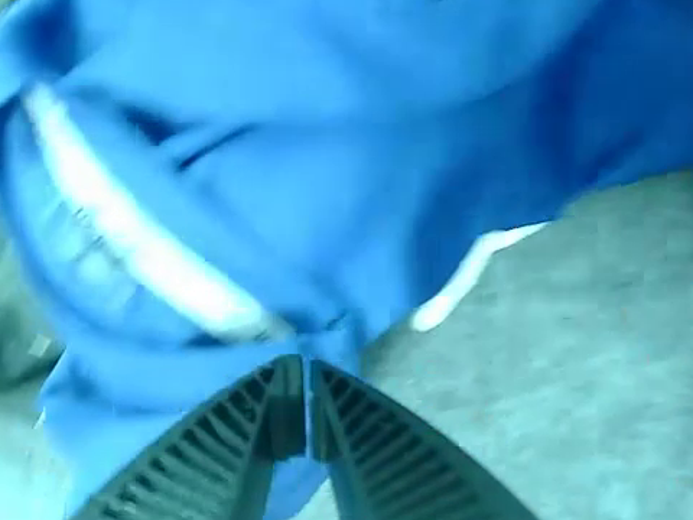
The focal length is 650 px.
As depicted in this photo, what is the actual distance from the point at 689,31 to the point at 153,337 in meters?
0.177

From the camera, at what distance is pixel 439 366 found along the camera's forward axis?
0.231 metres

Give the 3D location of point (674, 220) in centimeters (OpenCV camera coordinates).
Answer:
(10.6, -1.3, 21.3)

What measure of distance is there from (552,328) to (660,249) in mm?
43

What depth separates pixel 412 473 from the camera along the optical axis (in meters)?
0.095

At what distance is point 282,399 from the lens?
0.376 feet

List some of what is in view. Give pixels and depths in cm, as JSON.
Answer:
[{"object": "white strip", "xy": [129, 247], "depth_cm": 16.9}, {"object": "blue shirt", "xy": [360, 103], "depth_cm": 14.9}]

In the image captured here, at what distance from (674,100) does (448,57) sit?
0.096 metres

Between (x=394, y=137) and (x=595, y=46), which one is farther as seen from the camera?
(x=595, y=46)

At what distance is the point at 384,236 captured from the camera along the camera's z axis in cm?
16.6

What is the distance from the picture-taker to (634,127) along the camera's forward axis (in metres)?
0.204

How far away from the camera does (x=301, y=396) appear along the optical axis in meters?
0.117

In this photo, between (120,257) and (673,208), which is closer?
(120,257)

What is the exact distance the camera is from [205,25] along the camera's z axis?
6.03 inches

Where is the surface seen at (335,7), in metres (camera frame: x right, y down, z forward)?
(-0.002, -0.057, 0.147)

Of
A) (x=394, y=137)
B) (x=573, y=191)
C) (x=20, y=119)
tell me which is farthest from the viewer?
(x=573, y=191)

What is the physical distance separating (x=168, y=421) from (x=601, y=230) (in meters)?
0.149

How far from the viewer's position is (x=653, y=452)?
22.0 cm
